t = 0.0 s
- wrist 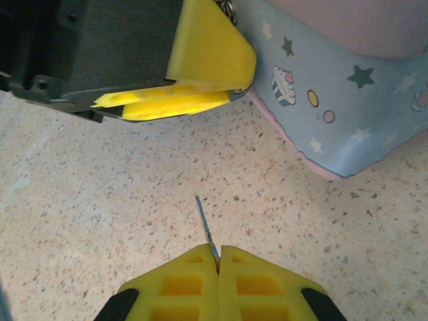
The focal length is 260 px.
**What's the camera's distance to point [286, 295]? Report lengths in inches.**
The camera's distance to point [286, 295] comes out to 2.4 in.

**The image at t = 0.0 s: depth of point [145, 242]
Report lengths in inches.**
Point [145, 242] lies at roughly 7.6 in from the camera.

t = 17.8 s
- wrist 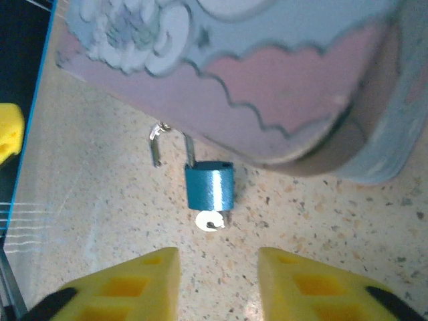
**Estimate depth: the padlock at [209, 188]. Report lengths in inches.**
In this image, the depth of the padlock at [209, 188] is roughly 5.1 in.

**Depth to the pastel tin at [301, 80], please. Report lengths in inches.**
The distance from the camera to the pastel tin at [301, 80] is 1.7 in.

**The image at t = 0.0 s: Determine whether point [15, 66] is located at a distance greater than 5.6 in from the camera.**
No.

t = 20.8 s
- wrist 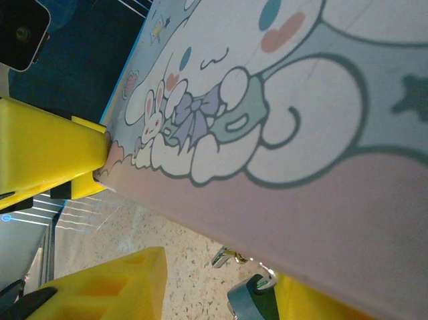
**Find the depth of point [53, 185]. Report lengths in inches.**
Point [53, 185] is at a depth of 4.4 in.

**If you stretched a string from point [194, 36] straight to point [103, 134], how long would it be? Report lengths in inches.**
The actual distance between point [194, 36] and point [103, 134] is close to 2.5 in.

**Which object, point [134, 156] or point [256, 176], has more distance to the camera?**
Of point [134, 156] and point [256, 176], the one with the larger depth is point [134, 156].

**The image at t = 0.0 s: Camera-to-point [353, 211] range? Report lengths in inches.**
The camera is separated from point [353, 211] by 5.7 in.

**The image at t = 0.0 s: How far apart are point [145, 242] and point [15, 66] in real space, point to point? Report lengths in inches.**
Point [15, 66] lies at a distance from point [145, 242] of about 5.5 in.

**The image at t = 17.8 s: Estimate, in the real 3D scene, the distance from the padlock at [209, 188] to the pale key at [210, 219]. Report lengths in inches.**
The distance of the padlock at [209, 188] from the pale key at [210, 219] is about 0.9 in.

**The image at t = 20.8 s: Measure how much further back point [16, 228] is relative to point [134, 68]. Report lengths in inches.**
Relative to the camera, point [16, 228] is deeper than point [134, 68] by 18.6 in.

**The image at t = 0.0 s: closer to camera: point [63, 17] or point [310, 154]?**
Of point [63, 17] and point [310, 154], the one in front from the camera's view is point [63, 17].

